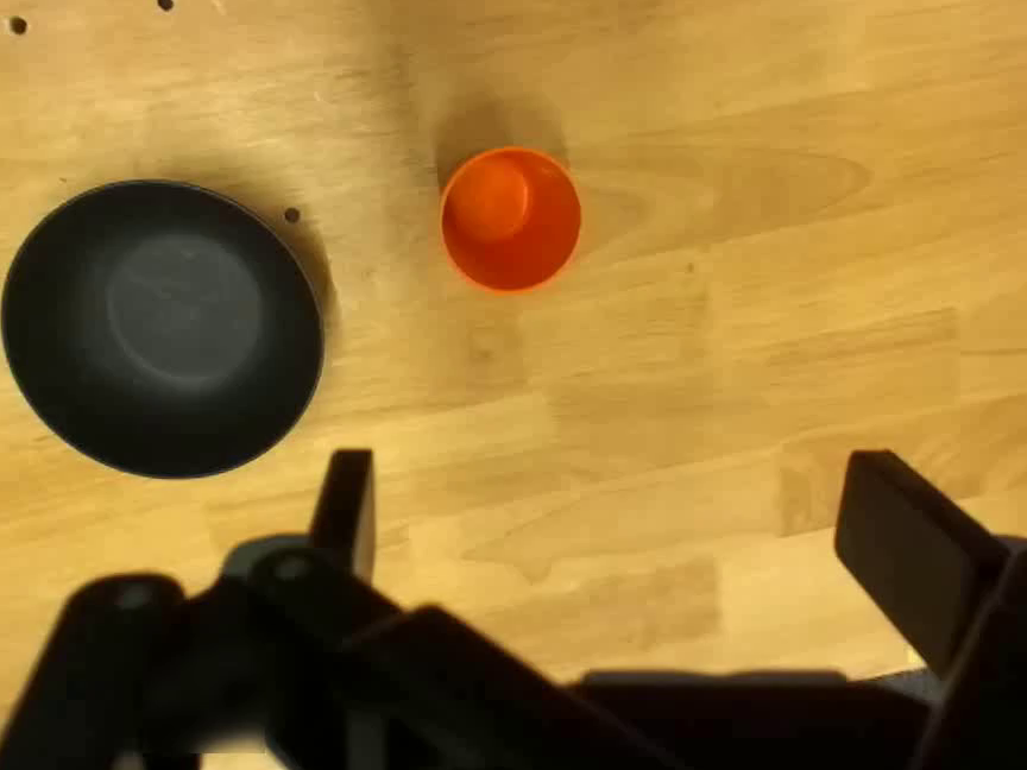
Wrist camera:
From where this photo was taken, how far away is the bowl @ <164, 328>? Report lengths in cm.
Close to 52.7 centimetres.
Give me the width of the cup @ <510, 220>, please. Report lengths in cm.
About 8.5 centimetres.
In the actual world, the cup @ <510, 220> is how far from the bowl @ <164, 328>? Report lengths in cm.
21.8 centimetres
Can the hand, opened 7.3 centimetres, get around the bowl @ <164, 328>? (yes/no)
no
